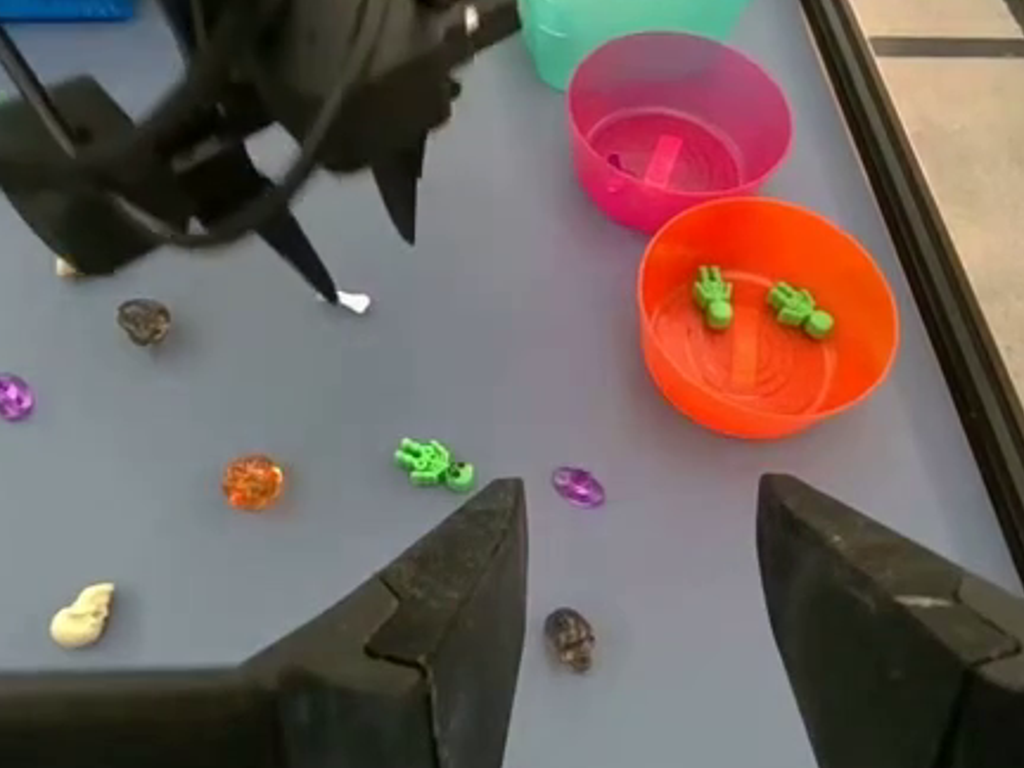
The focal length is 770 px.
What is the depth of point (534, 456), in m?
0.344
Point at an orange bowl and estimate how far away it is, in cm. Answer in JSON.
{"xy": [764, 314], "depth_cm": 38.9}
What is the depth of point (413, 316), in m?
0.372
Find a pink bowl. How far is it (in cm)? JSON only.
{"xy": [681, 122], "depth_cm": 44.8}
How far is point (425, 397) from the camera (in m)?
0.352
